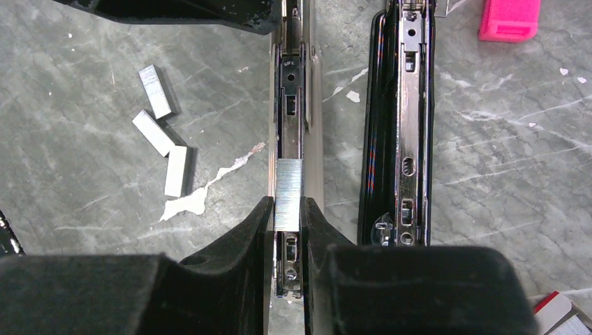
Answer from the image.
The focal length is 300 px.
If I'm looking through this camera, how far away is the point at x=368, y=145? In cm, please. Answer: 18.1 cm
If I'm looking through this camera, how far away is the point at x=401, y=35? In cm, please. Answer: 15.9 cm
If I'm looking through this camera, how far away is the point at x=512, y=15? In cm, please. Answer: 16.5 cm
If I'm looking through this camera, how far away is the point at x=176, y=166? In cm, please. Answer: 19.6 cm
